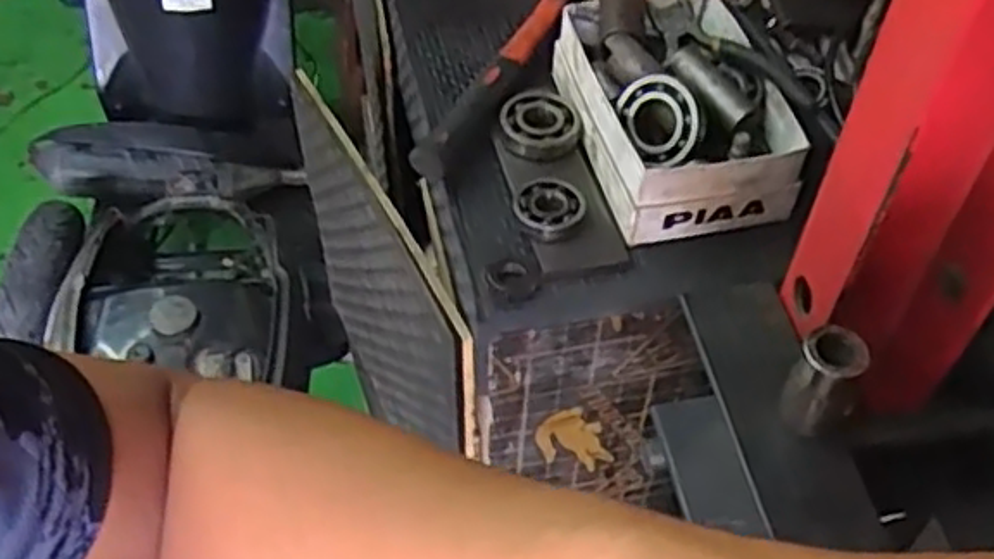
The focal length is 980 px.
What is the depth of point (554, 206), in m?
0.740
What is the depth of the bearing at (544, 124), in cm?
81.0
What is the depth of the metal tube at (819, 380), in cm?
46.6
